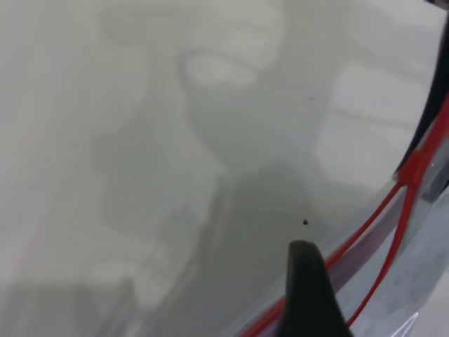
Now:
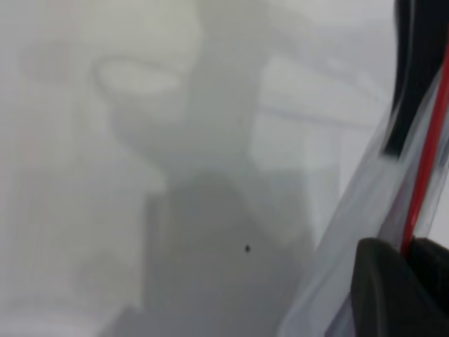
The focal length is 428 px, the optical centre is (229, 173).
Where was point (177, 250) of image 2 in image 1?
[239, 219]
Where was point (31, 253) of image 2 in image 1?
[115, 209]
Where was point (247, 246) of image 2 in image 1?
[305, 220]
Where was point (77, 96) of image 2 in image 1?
[160, 71]
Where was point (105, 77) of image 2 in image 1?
[186, 55]
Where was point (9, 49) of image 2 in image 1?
[104, 25]
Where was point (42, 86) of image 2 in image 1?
[131, 61]
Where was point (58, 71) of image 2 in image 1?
[145, 47]
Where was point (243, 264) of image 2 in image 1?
[299, 239]
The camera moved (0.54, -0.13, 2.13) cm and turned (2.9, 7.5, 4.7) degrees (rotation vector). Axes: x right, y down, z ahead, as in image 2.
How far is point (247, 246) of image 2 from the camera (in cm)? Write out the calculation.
Match in image 1: (305, 220)
Lens distortion: small
Without the rotation = (305, 220) rotated by (-2.9, -7.5, -4.7) degrees = (253, 237)
Disparity in y = 237 - 246 = -9 px, too small to triangulate
Depth ≈ 32.8 cm
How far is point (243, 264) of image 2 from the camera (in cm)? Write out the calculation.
Match in image 1: (299, 239)
Lens distortion: small
Without the rotation = (299, 239) rotated by (-2.9, -7.5, -4.7) degrees = (249, 257)
Disparity in y = 257 - 264 = -7 px, too small to triangulate
Depth ≈ 32.0 cm
